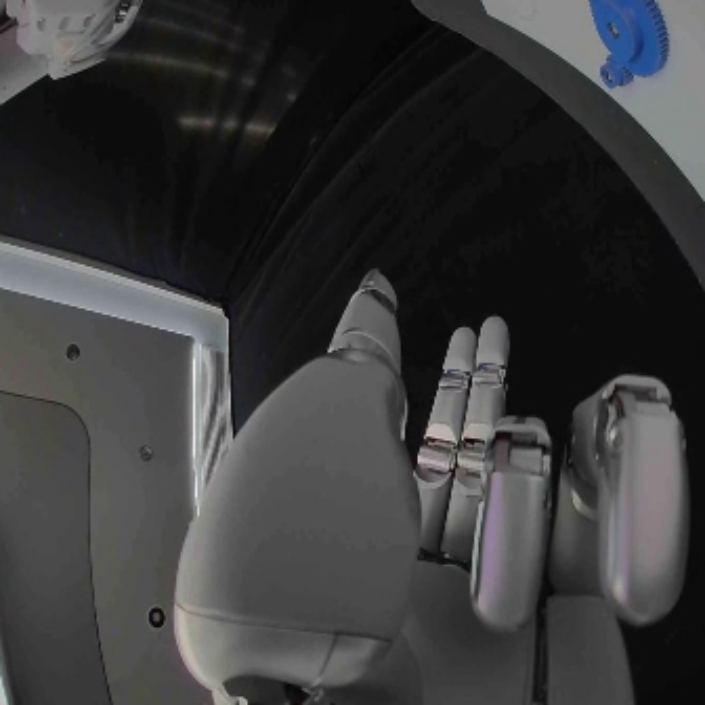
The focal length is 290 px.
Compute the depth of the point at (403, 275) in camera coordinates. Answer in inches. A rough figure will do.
Around 27 in
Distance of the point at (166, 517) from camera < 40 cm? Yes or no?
No
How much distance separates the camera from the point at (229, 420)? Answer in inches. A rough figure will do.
Around 56 in
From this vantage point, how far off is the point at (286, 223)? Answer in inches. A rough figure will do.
Around 49 in
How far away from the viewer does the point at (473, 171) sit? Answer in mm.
Around 586 mm
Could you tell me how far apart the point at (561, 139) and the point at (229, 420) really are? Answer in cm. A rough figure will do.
Around 159 cm
